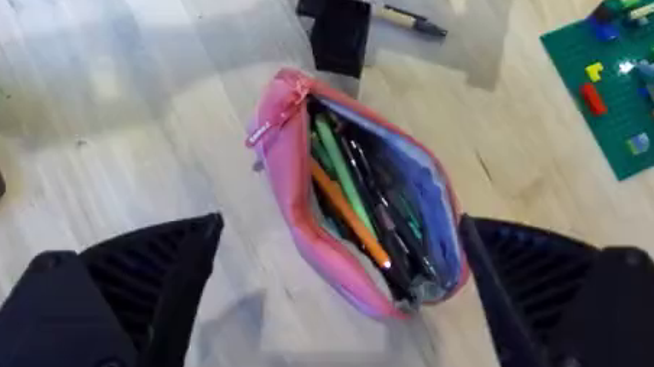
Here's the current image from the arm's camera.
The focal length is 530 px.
Tell me the actual length of the bag at pixel (279, 133).
A. 308 millimetres
B. 217 millimetres
C. 154 millimetres
Answer: B
Any idea how wide the bag at pixel (279, 133) is?
A. 119 millimetres
B. 216 millimetres
Answer: A
distance camera the orange pen at pixel (327, 185)
A. 754 millimetres
B. 424 millimetres
C. 1343 millimetres
Answer: B
